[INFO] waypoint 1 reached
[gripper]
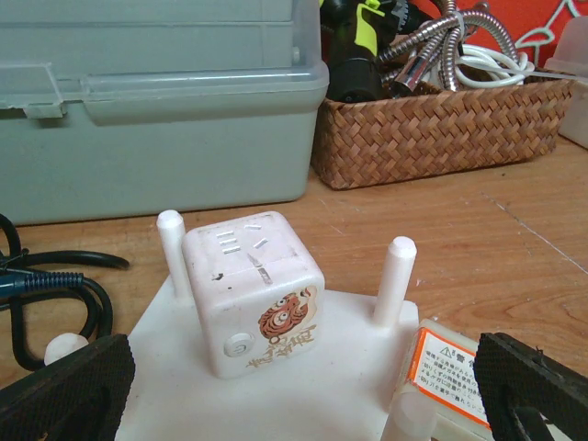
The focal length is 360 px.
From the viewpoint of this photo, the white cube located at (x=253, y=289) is 148 mm away.
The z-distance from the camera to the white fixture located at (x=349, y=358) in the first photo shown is 186 mm.
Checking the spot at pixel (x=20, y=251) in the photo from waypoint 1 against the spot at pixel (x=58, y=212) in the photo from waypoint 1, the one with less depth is the spot at pixel (x=20, y=251) in the photo from waypoint 1.
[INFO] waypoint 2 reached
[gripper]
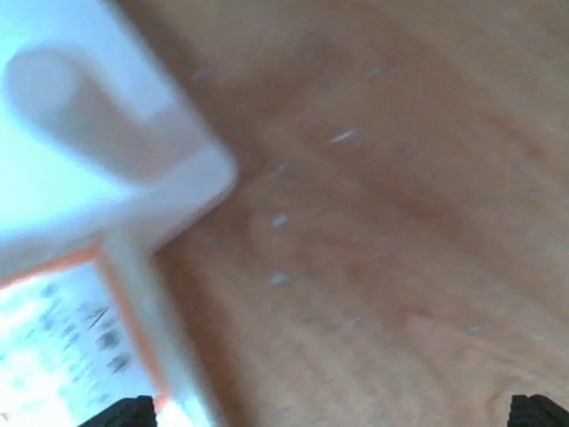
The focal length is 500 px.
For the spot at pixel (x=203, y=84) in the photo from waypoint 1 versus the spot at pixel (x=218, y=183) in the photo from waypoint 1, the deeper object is the spot at pixel (x=218, y=183) in the photo from waypoint 1.
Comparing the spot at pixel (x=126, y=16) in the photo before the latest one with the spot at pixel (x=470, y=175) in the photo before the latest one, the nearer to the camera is the spot at pixel (x=126, y=16) in the photo before the latest one.
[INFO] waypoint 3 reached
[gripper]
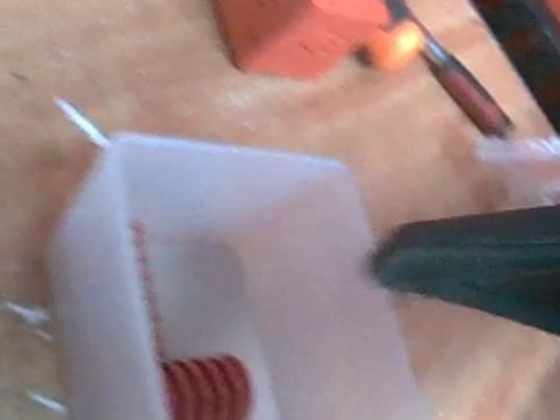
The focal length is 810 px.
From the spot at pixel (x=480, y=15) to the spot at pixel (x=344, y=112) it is 260 mm.
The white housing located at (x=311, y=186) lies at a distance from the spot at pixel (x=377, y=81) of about 189 mm.
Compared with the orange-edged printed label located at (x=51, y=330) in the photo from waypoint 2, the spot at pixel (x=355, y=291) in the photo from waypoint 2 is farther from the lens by 38 mm.
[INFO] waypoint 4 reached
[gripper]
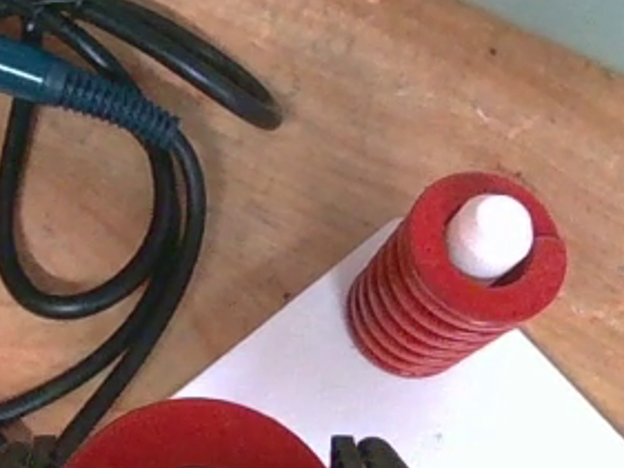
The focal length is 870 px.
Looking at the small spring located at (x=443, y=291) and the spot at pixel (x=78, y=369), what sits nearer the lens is the small spring located at (x=443, y=291).
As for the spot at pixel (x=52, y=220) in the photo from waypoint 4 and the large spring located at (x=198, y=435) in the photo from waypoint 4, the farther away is the spot at pixel (x=52, y=220) in the photo from waypoint 4.
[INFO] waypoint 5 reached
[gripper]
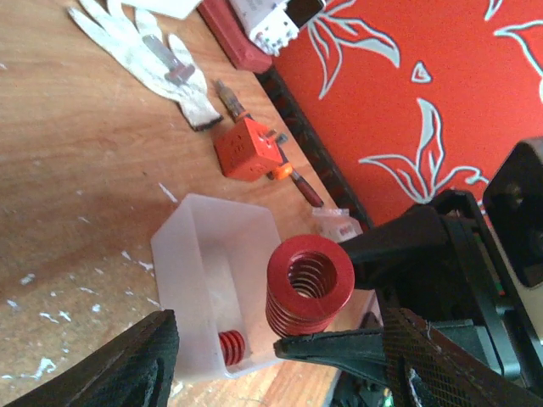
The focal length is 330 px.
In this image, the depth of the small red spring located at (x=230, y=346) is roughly 280 mm.
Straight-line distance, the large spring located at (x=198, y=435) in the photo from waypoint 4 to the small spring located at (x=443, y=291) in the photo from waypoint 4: 79 mm.
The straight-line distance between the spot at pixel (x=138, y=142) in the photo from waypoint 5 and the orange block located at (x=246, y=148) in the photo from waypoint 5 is 128 mm.
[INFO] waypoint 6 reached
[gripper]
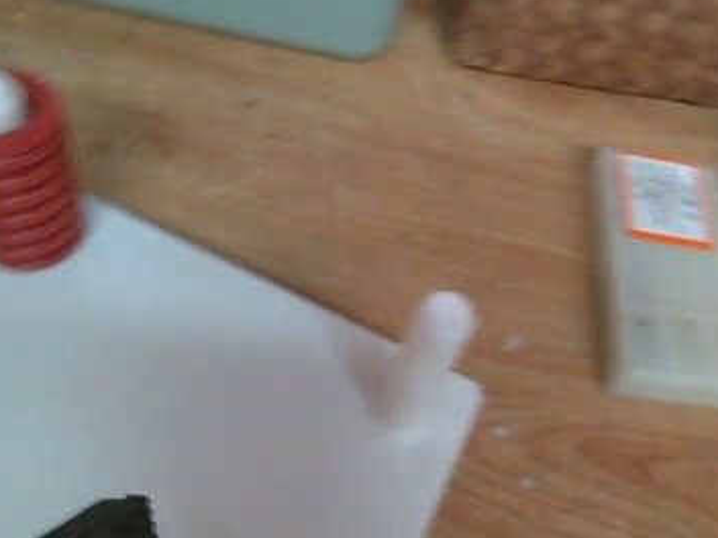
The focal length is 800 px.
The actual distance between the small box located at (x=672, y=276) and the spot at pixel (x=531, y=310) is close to 50 mm.
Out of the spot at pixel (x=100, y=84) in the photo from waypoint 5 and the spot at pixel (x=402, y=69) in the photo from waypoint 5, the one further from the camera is the spot at pixel (x=402, y=69) in the photo from waypoint 5.
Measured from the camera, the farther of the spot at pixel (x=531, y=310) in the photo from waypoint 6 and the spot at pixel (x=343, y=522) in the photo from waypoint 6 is the spot at pixel (x=531, y=310) in the photo from waypoint 6.
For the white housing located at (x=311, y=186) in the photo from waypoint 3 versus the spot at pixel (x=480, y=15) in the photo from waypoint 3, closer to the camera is the white housing located at (x=311, y=186) in the photo from waypoint 3.
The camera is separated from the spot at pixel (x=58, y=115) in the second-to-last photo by 296 mm.
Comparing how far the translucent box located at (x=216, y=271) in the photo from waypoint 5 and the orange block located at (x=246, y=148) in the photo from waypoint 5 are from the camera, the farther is the orange block.
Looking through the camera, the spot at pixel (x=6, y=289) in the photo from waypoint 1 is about 202 mm away.
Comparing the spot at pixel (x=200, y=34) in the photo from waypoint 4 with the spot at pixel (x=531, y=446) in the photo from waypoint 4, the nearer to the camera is the spot at pixel (x=531, y=446) in the photo from waypoint 4.
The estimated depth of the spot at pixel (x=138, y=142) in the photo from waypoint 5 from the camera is 355 mm.
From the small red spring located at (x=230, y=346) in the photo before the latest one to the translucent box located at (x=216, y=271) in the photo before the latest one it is 90 mm.
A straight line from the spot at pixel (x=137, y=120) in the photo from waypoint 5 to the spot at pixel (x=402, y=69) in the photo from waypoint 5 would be 512 mm long.
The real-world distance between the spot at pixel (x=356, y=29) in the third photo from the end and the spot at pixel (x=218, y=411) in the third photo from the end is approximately 187 mm.
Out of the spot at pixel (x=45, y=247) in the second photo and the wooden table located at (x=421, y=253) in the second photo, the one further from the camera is the wooden table located at (x=421, y=253) in the second photo.
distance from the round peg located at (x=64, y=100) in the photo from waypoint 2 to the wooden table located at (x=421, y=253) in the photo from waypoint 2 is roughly 108 mm
